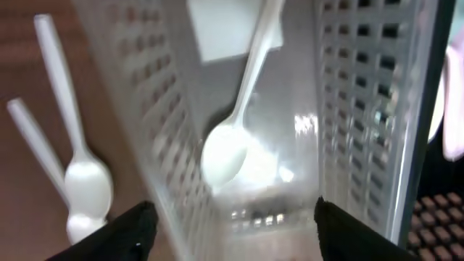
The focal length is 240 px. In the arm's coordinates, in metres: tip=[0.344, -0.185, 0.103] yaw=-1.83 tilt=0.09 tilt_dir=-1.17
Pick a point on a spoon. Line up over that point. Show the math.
Spoon: pixel (228, 140)
Where the gripper would land: (223, 124)
Gap right in the image ≈ 0.004 m
Gap up in the image ≈ -0.014 m
Image right, in the arm's axes = (cos(yaw), sin(yaw)) = (cos(-1.83), sin(-1.83)) = (-0.256, -0.967)
Image up, in the arm's axes = (-sin(yaw), cos(yaw)) = (0.967, -0.256)
Move = gap right × image right + gap up × image up = 0.004 × (-0.256, -0.967) + (-0.014) × (0.967, -0.256) = (-0.015, 0.000) m
New position = tip + move = (0.344, -0.185) + (-0.015, 0.000) = (0.329, -0.185) m
Length of the move = √((-0.015)² + 0.000²) = 0.015 m
Lined up before moving (within 0.02 m)? 0.015 < 0.02, so yes
